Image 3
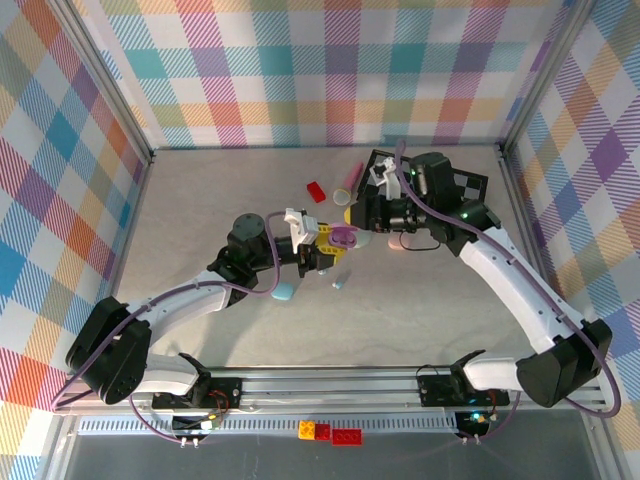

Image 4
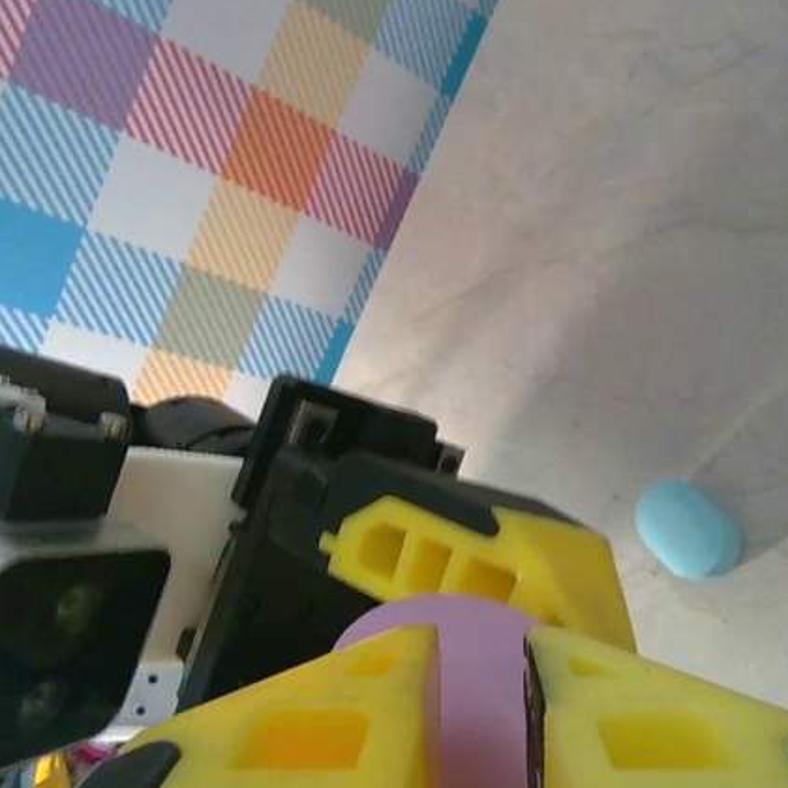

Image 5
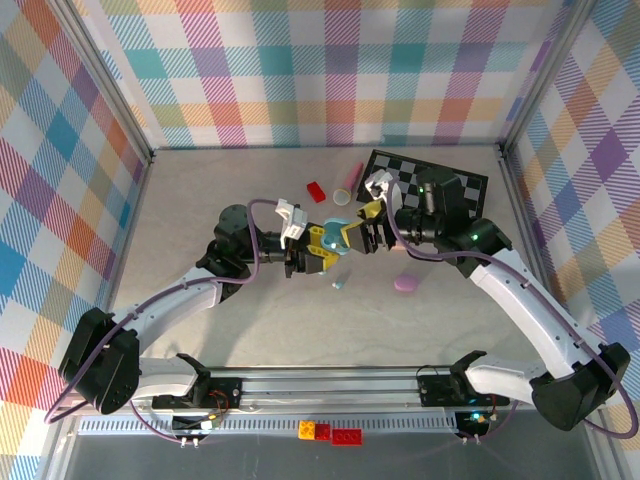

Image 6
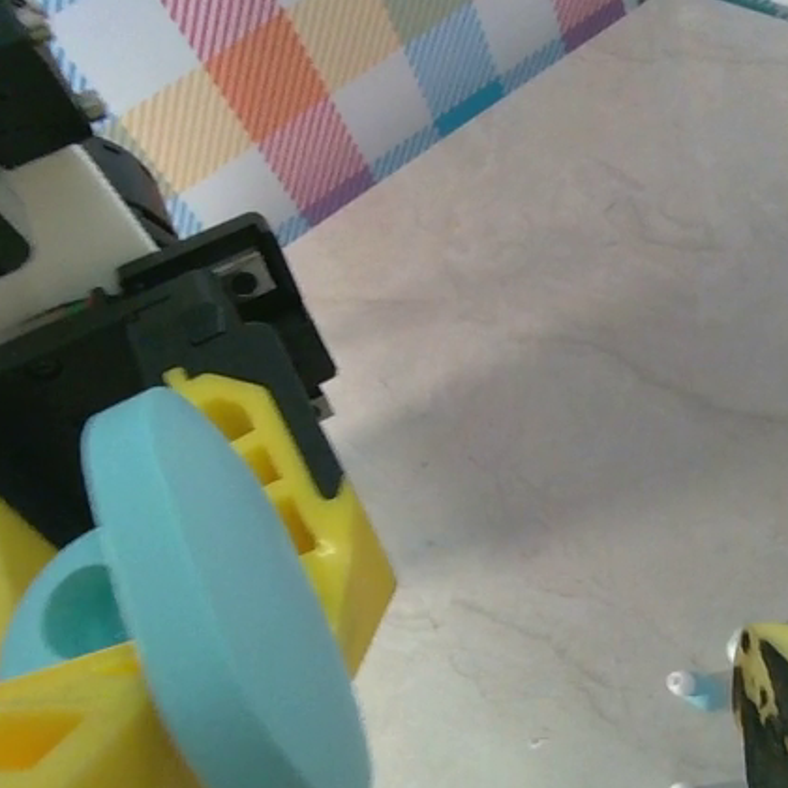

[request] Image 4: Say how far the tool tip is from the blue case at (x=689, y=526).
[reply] The blue case at (x=689, y=526) is 31.5cm away.
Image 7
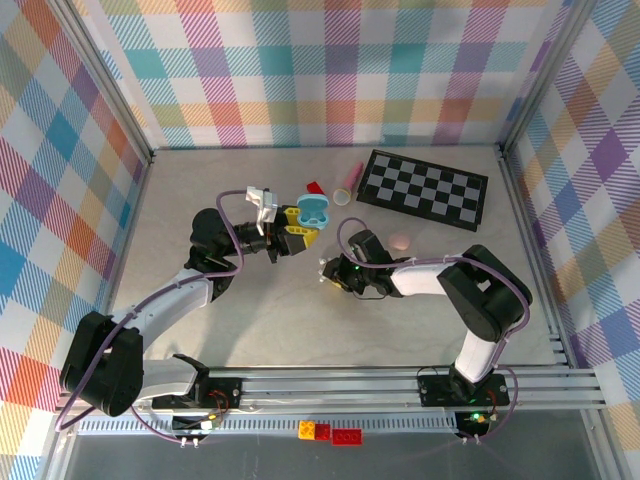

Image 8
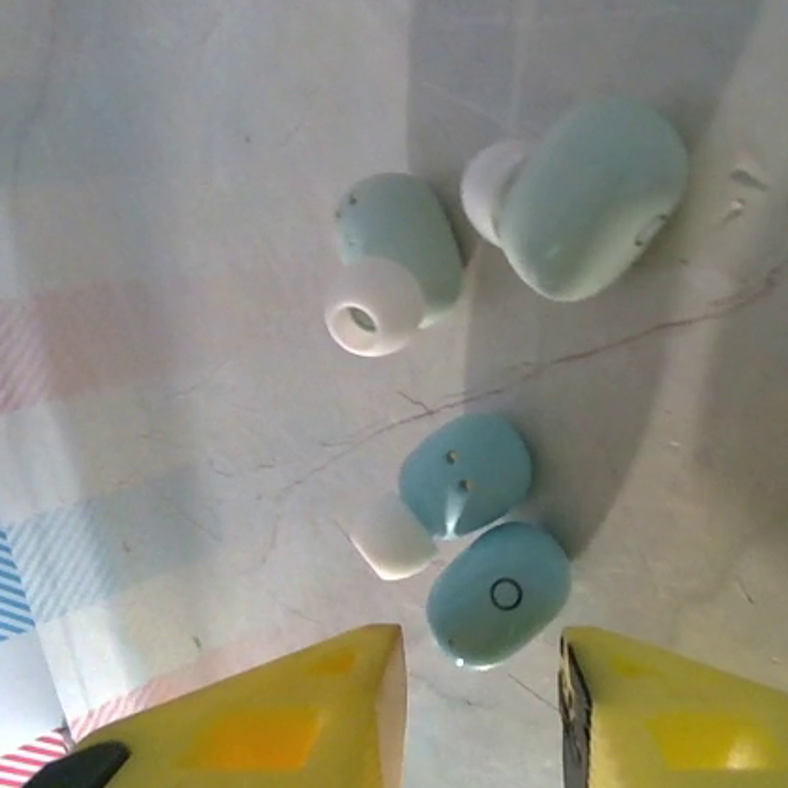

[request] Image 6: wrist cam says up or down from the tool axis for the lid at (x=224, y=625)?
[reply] The gripper should go up.
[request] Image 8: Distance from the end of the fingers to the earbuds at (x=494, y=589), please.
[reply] About 0.9cm.
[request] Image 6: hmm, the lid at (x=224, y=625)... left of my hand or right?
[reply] I'm going with left.
